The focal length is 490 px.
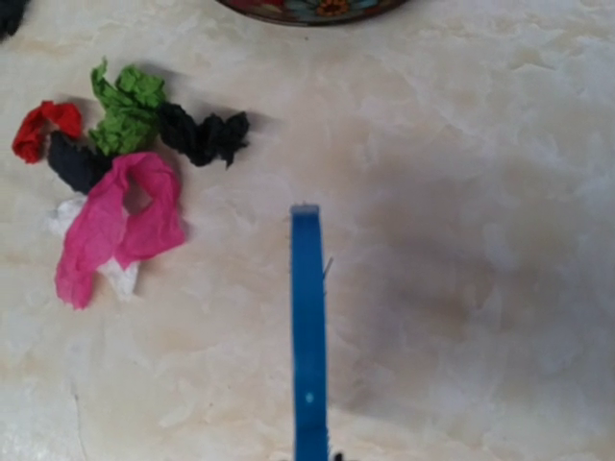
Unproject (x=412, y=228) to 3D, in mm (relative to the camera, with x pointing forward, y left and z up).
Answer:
(232, -53, 1)

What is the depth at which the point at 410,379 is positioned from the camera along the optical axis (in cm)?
21.7

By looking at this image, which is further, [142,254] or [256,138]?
[256,138]

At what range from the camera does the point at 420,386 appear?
216 mm

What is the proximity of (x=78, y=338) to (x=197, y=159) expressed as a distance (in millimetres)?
109

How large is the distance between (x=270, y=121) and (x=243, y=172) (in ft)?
0.100

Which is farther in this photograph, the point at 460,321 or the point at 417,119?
the point at 417,119

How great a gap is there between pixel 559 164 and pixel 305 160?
0.131 m

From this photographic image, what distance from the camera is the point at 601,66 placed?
9.59 inches

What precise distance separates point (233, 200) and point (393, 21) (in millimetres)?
133

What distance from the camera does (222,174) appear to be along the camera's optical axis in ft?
0.802

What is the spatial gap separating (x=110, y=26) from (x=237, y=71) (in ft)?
0.292

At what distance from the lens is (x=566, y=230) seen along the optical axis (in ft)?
0.742

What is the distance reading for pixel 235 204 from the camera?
0.241 metres

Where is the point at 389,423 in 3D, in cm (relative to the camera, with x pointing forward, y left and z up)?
(21.3, -4.0, -8.8)

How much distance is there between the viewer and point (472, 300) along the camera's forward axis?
223 mm

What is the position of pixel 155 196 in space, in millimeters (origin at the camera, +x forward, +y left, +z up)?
(232, 72, 17)

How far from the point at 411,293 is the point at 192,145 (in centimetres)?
12.6

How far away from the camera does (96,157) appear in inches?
8.93

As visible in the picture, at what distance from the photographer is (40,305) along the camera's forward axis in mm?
237
